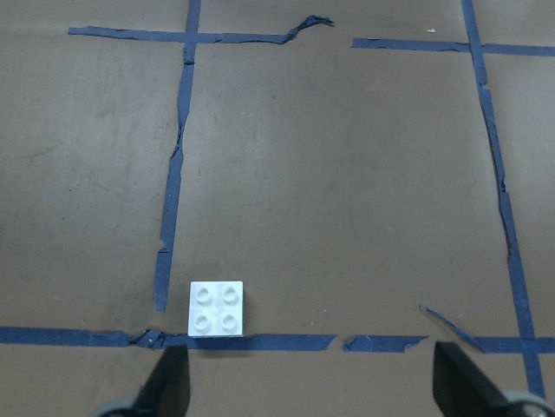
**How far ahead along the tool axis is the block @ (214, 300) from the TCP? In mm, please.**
80 mm

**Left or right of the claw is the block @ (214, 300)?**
left

